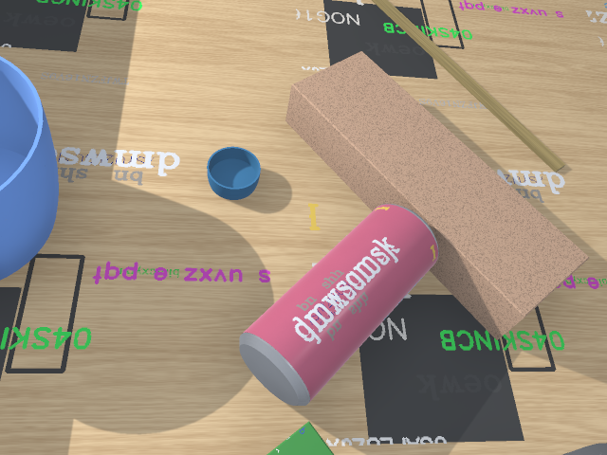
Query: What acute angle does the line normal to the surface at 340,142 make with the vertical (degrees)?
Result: roughly 89°
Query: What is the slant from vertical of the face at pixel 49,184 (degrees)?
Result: roughly 5°
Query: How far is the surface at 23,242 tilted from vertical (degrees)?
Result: roughly 9°
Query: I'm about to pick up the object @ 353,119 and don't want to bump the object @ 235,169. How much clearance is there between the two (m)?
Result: roughly 0.05 m
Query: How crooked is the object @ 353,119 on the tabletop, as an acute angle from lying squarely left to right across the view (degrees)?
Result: roughly 51°
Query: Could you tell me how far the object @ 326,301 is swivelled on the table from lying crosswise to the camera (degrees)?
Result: roughly 48°
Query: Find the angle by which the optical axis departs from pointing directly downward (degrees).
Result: roughly 33°
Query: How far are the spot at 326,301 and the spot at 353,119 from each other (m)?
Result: roughly 0.15 m
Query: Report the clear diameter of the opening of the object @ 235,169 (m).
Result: roughly 0.03 m
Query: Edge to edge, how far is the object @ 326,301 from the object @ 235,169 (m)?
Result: roughly 0.08 m
